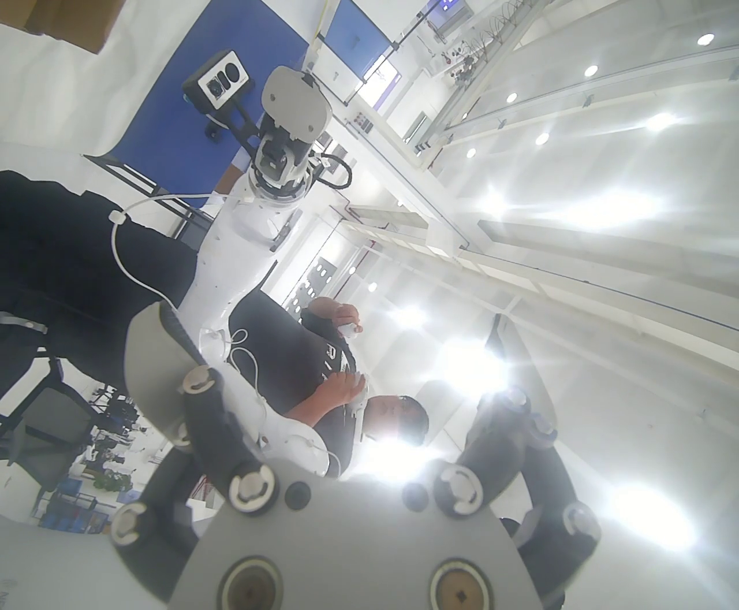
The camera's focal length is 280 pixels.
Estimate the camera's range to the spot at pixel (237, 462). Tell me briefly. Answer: Roughly 0.2 ft.
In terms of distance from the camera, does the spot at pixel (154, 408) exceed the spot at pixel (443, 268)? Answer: no
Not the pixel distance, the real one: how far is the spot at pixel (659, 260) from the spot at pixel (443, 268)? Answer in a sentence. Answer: They're about 13.5 ft apart.
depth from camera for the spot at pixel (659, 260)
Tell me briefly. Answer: About 11.5 ft from the camera.
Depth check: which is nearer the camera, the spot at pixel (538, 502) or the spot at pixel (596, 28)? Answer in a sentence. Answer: The spot at pixel (538, 502) is closest.
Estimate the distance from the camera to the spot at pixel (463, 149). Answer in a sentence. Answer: Its depth is about 20.5 ft.
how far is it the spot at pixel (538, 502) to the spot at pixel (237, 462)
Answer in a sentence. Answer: They're about 0.3 ft apart.
